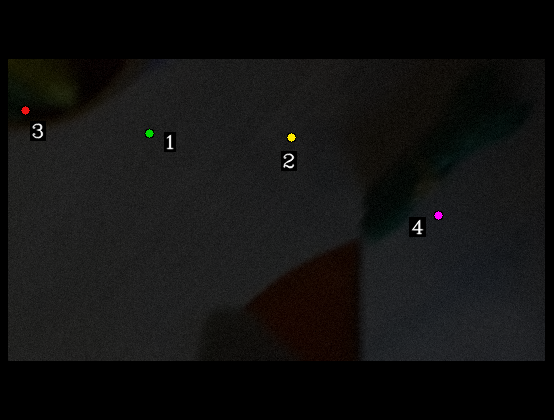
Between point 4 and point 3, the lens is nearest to point 3.
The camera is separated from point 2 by 30.9 centimetres.
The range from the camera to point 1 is 33.2 centimetres.
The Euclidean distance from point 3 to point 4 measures 20.1 centimetres.
